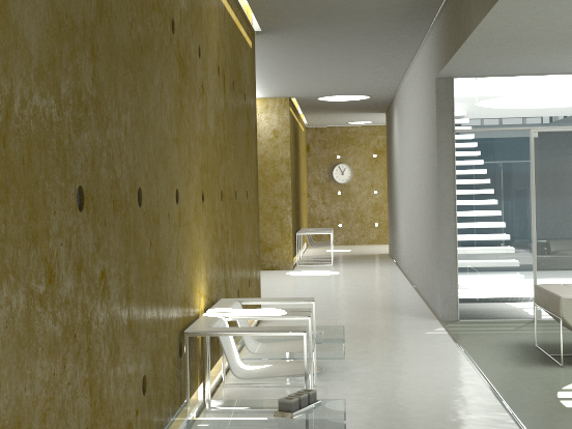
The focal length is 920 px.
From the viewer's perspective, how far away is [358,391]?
6.75 m

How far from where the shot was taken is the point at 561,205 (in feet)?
33.3

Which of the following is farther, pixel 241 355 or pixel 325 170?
pixel 325 170

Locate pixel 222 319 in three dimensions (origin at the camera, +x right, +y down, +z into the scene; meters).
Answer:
(-0.41, 0.67, 5.87)

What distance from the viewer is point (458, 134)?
33.6 ft

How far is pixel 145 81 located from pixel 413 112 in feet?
30.1

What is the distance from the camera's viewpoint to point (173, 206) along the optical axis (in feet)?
17.2

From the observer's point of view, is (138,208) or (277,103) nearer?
(138,208)

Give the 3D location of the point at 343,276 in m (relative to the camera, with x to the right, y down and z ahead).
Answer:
(1.00, 1.07, 16.06)

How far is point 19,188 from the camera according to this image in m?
2.73

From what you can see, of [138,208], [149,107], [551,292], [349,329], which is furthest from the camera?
[349,329]

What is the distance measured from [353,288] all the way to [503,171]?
4.28 meters

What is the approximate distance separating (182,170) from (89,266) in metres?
2.15

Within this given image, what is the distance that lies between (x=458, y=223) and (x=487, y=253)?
46 centimetres

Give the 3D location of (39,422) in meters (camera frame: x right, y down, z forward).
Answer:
(-0.77, 0.65, 2.88)

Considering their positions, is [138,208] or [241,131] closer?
[138,208]

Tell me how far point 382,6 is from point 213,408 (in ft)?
17.8

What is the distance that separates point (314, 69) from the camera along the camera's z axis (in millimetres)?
13746

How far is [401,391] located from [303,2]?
403cm

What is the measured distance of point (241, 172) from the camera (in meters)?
8.90

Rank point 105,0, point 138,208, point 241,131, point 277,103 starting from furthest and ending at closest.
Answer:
point 277,103 → point 241,131 → point 138,208 → point 105,0

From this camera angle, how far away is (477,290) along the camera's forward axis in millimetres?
10259

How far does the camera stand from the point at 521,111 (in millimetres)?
10184
